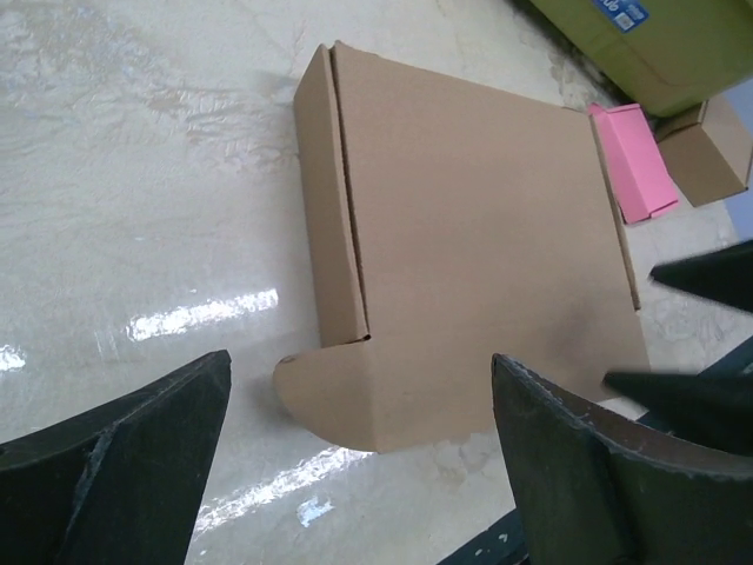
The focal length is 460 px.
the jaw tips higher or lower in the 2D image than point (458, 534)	higher
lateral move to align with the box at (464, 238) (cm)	6.0 right
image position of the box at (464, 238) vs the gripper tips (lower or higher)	higher
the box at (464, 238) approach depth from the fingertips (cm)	13.7
